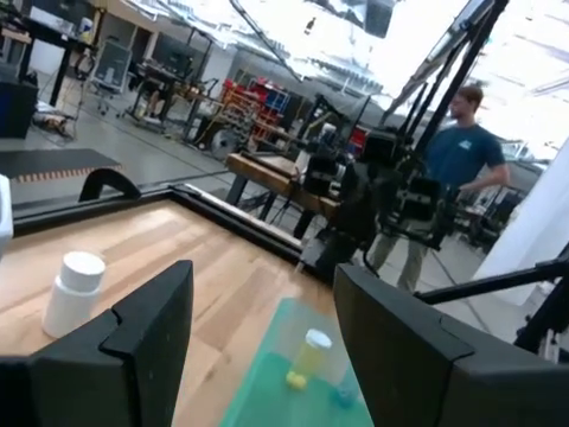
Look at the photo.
The width of the round cap near (83,268) is 3.3 cm.
For the bottle near (318,343) versus the round cap near (83,268), closer to the camera is the round cap.
